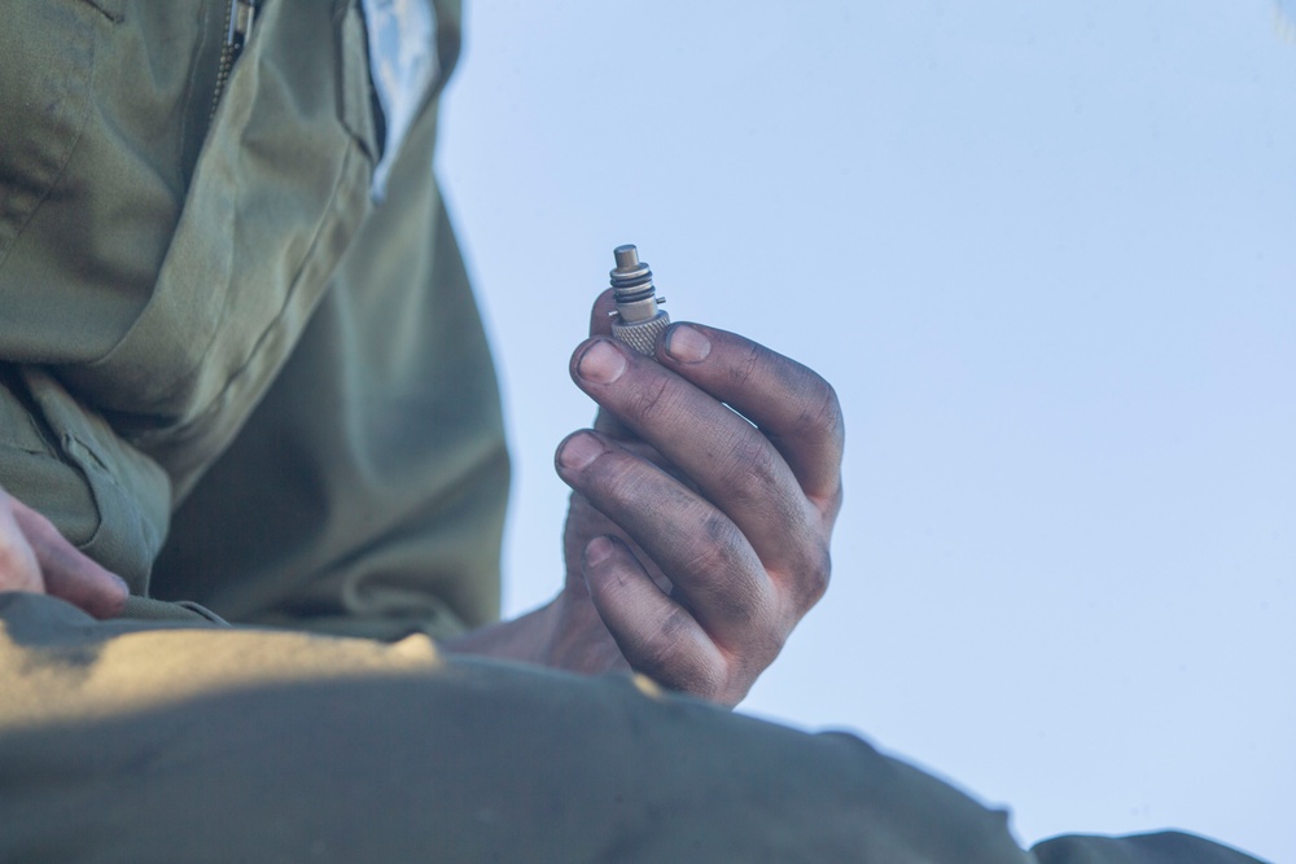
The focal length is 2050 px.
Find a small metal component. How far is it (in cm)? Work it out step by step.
Location: (635, 302)
Edge pixels: (625, 245), (646, 355)
Span in the image = √((646 - 625)² + (355 - 245)²) = 112 px
Actual span ≈ 2.8 cm
Depth = focal length × actual span / span in the image = 2050 × 2.8 / 112 = 51.2 cm
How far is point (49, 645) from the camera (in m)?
0.375
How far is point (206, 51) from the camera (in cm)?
56.5
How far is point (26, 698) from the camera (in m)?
0.367
